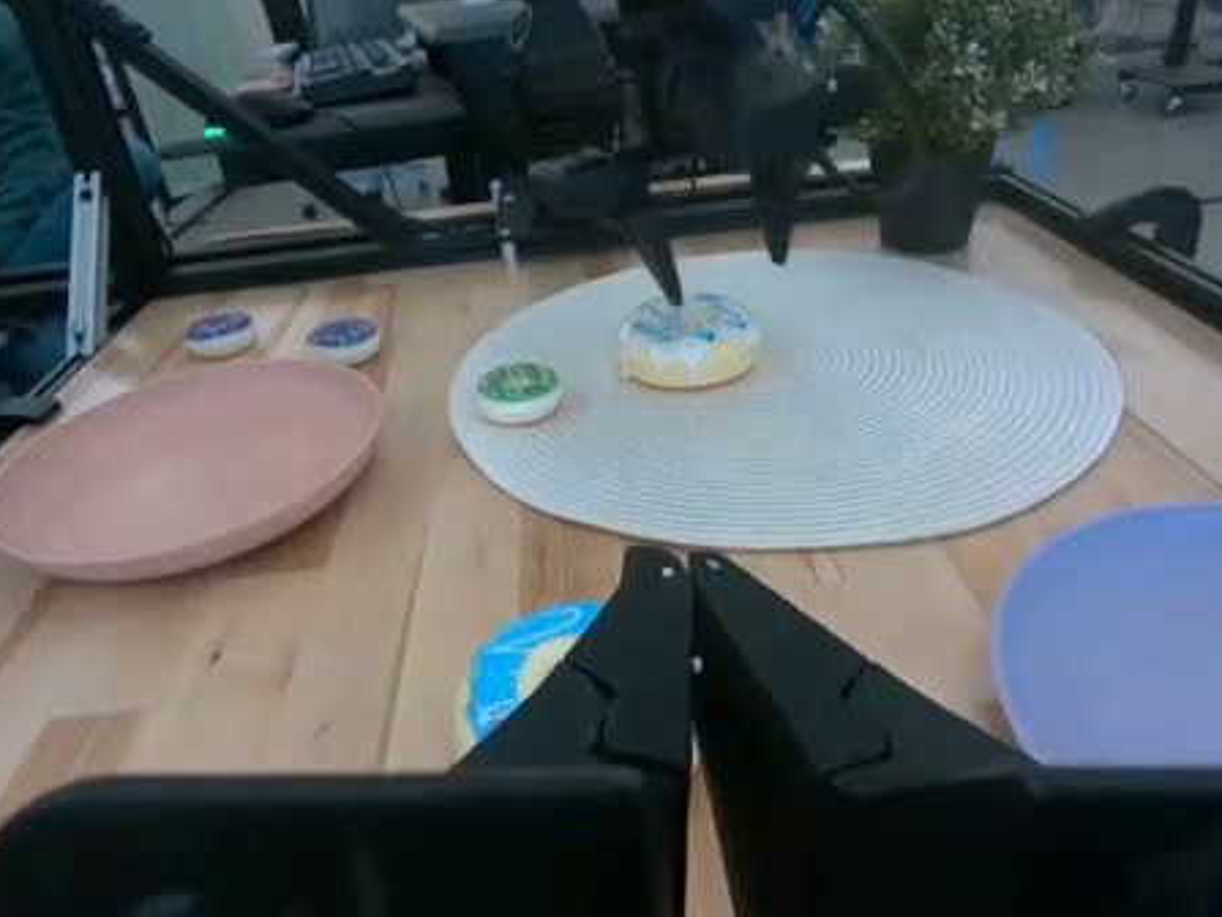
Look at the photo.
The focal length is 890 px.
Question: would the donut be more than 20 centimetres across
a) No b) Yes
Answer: a

